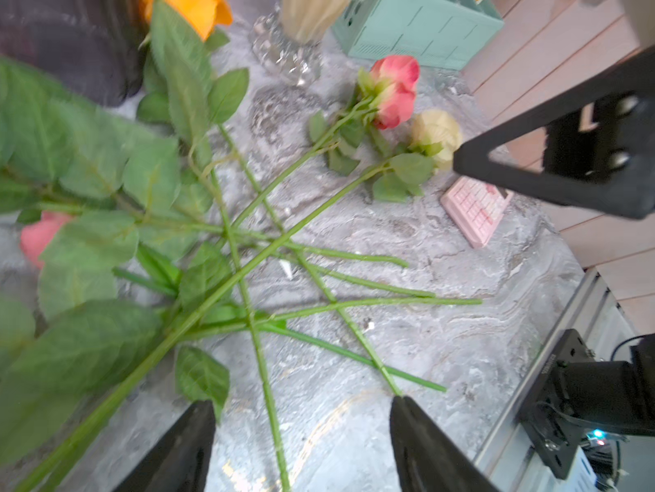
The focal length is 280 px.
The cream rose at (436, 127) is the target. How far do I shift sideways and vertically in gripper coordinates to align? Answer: 16.5cm to the right, then 6.3cm up
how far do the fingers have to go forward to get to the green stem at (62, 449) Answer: 0.6cm
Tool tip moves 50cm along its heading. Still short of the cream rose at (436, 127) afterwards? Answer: No
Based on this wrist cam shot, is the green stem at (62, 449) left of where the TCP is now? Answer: Yes
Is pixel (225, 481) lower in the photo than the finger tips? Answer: Yes
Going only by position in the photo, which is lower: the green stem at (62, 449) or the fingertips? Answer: The green stem at (62, 449)
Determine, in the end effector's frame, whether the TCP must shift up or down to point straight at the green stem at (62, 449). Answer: Down
